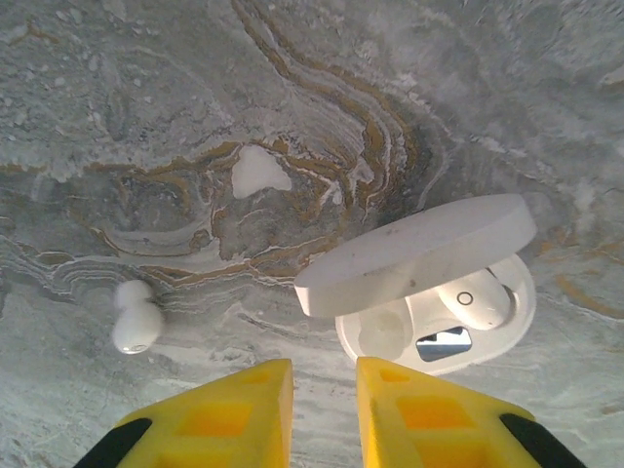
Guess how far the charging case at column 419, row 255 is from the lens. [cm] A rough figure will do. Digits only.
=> 8
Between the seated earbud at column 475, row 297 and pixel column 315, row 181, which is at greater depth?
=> pixel column 315, row 181
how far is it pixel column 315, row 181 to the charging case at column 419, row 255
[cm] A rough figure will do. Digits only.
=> 6
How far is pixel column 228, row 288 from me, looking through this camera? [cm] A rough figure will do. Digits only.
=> 14
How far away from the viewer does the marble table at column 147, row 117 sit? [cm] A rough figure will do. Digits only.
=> 14
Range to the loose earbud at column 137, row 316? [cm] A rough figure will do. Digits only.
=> 15
